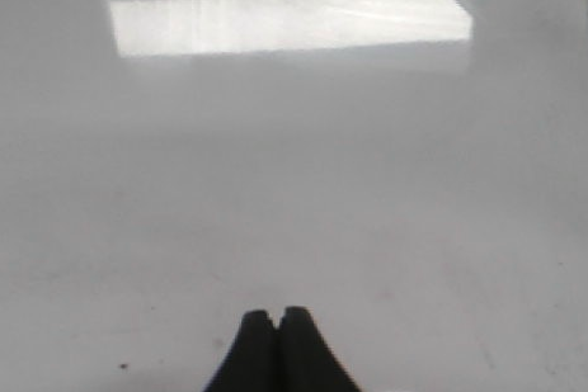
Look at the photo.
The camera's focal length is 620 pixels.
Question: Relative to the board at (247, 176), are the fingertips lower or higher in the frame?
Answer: lower

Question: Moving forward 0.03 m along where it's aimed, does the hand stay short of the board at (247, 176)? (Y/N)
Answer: Y

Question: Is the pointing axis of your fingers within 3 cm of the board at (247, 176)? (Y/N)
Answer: Y

